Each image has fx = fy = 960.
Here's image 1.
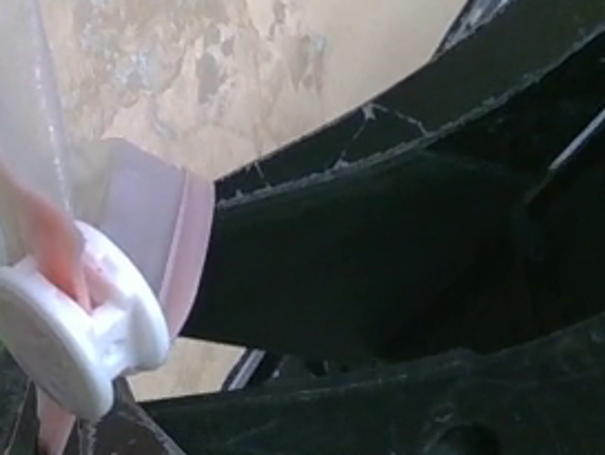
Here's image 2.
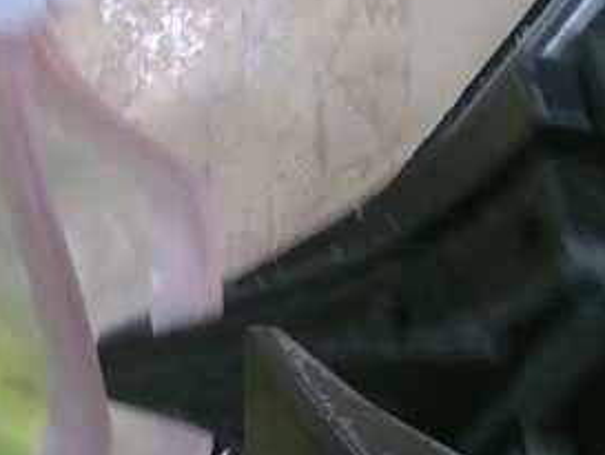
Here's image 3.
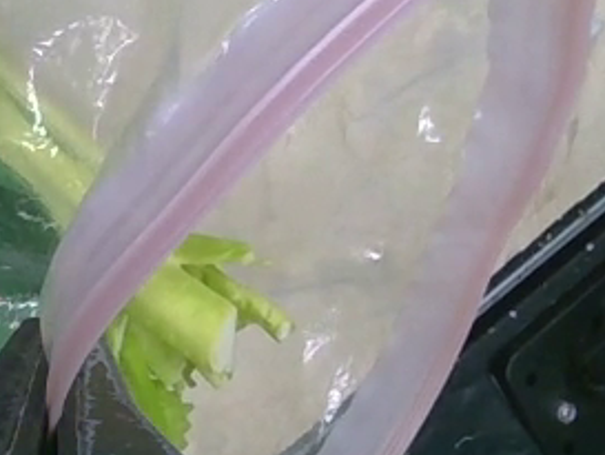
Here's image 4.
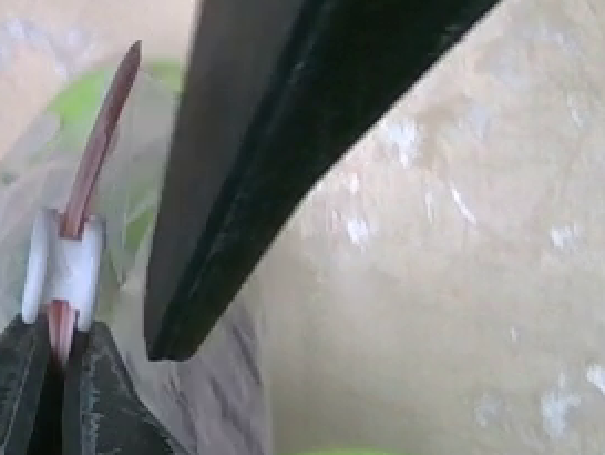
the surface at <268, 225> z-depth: 107 mm
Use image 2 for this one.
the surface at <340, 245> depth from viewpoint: 208 mm
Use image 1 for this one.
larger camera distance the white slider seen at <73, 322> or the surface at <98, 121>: The surface at <98, 121>
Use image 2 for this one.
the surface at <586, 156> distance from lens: 178 mm
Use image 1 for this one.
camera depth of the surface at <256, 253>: 170 mm
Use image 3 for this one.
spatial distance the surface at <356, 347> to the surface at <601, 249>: 121 mm
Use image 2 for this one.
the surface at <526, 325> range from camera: 175 mm
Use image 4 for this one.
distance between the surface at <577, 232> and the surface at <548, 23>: 94 mm
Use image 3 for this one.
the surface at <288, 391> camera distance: 396 mm
